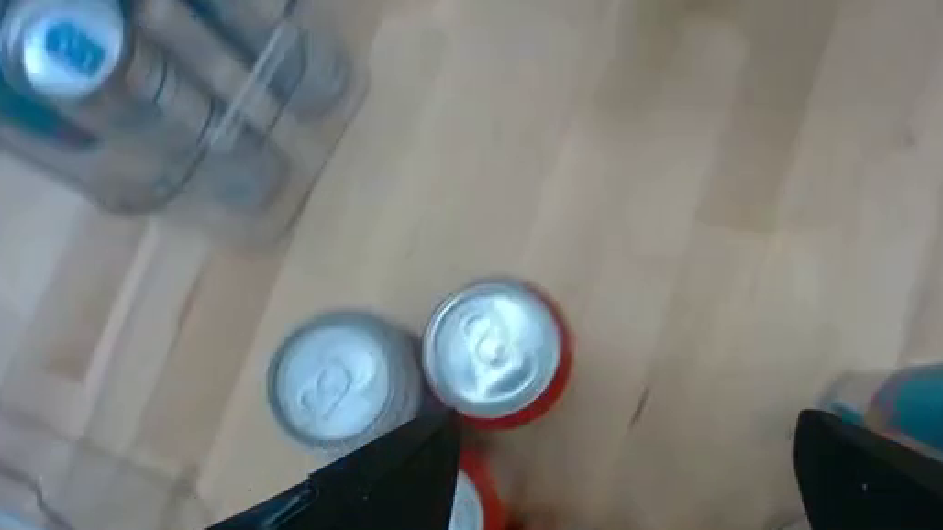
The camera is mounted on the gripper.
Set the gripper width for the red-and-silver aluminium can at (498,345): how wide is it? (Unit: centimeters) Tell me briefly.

6.0 centimeters wide.

